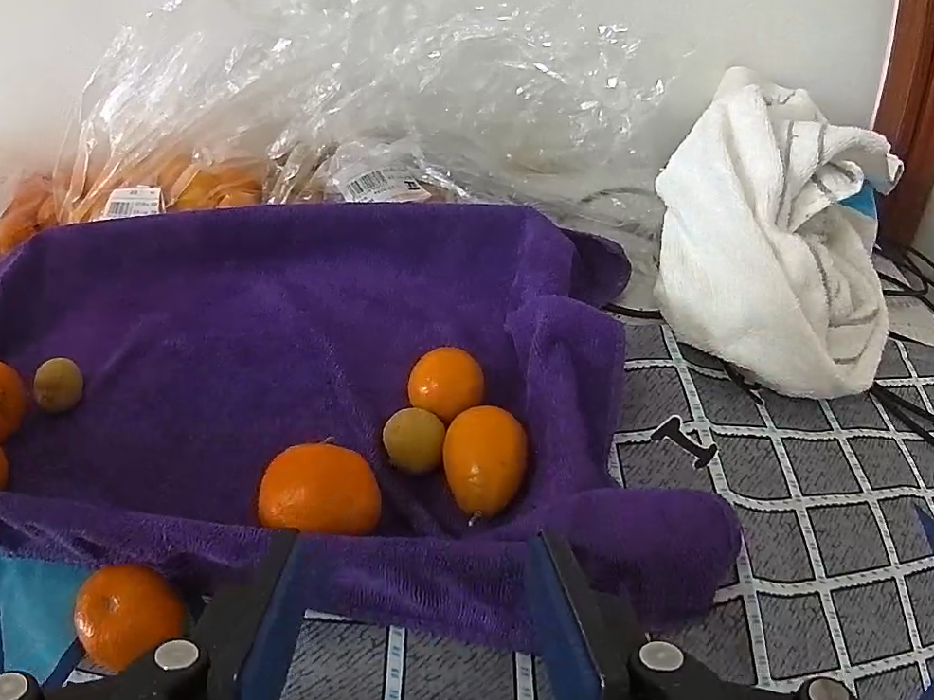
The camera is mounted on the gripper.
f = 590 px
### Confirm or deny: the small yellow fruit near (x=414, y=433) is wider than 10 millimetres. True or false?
True.

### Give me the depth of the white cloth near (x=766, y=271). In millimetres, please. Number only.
219

